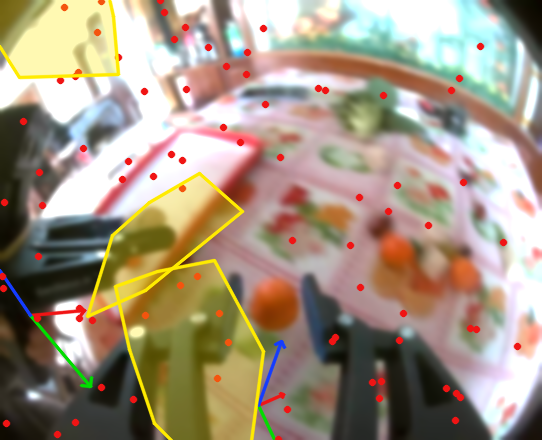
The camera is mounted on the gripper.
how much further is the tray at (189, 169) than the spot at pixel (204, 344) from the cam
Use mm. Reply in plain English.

Behind the spot at pixel (204, 344), at a greater camera distance, sits the tray at (189, 169), by 242 mm.

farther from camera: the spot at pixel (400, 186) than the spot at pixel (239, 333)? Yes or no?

Yes

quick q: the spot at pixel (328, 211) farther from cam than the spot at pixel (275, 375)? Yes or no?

Yes

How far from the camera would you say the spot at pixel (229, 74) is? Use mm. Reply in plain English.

In camera coordinates, the spot at pixel (229, 74) has a depth of 1188 mm.

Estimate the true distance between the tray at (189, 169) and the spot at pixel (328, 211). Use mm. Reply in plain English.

Between the tray at (189, 169) and the spot at pixel (328, 211), the distance is 223 mm.

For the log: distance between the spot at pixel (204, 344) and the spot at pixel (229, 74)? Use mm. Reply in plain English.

The actual distance between the spot at pixel (204, 344) and the spot at pixel (229, 74) is close to 1616 mm.

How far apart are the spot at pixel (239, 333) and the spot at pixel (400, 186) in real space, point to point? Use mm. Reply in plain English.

The direct distance between the spot at pixel (239, 333) and the spot at pixel (400, 186) works out to 254 mm.

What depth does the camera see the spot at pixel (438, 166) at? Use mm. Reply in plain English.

The estimated depth of the spot at pixel (438, 166) from the camera is 240 mm.

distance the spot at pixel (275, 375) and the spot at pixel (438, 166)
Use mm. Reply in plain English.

Going straight from the spot at pixel (275, 375) to the spot at pixel (438, 166) covers 356 mm.

